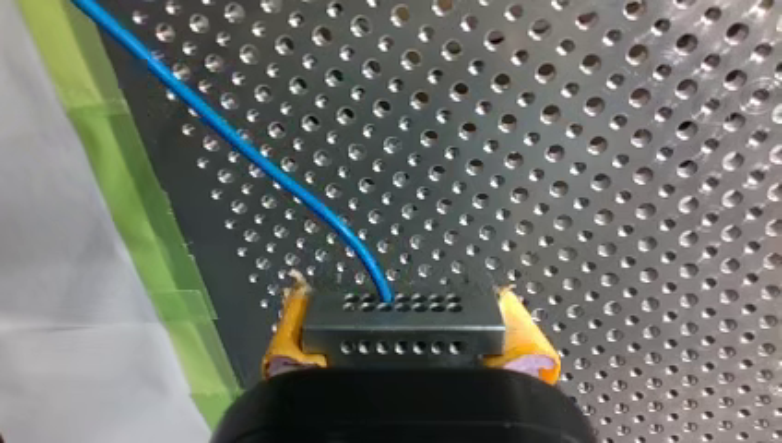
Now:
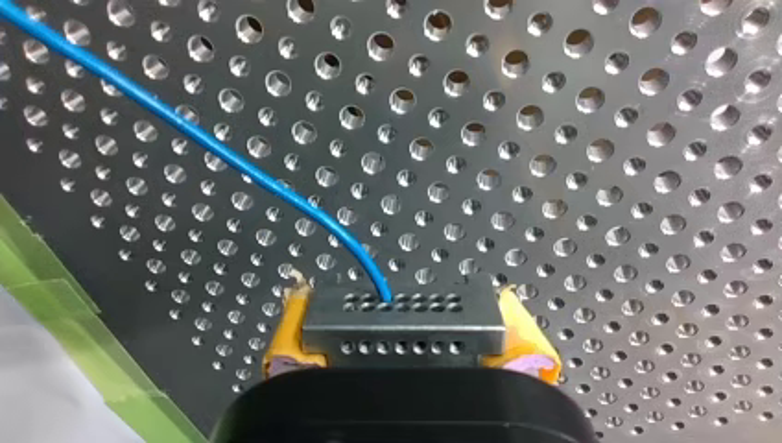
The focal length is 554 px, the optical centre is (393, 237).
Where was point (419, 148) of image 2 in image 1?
[484, 232]
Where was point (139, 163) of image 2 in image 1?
[286, 216]
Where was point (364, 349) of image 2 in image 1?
moved
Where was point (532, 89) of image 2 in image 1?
[565, 205]
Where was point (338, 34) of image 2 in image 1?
[447, 155]
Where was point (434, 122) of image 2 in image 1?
[498, 217]
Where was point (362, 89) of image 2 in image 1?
[454, 190]
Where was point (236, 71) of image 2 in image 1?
[374, 167]
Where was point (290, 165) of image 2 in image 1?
[393, 231]
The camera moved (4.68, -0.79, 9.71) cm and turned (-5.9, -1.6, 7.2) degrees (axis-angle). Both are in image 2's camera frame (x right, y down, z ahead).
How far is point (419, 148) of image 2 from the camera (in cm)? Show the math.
In image 1: (484, 232)
Lens distortion: small
Without the rotation = (484, 232) rotated by (5.9, 1.6, -7.2) degrees = (496, 162)
Disparity in x = 496 - 419 = 77 px
Pixels from centre = 496 - 393 = 103 px
Depth = (focal length * move right - pixels from centre * move ahead) / disparity = (554 * 4.68 - 103 * 9.71) / 77 = (2592.72 - 1000.13) / 77 = 1592.59 / 77 = 20.7 cm
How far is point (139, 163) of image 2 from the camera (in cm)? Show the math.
In image 1: (286, 216)
Lens distortion: small
Without the rotation = (286, 216) rotated by (5.9, 1.6, -7.2) degrees = (296, 172)
Disparity in x = 296 - 139 = 157 px
Pixels from centre = 296 - 393 = -97 px
Depth = (focal length * move right - pixels from centre * move ahead) / disparity = (554 * 4.68 - (-97) * 9.71) / 157 = (2592.72 - (-941.87)) / 157 = 3534.59 / 157 = 22.5 cm
